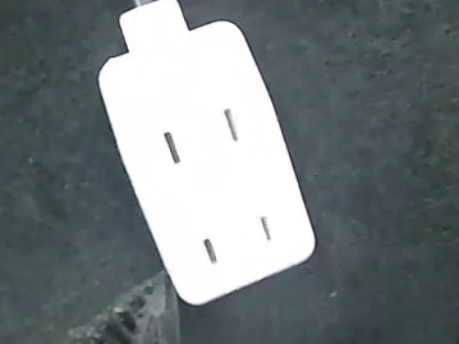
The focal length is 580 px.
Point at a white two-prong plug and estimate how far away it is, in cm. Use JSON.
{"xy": [192, 115], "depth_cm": 11.2}
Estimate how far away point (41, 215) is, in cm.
12.6
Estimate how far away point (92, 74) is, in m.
0.12
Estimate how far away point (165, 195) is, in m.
0.11
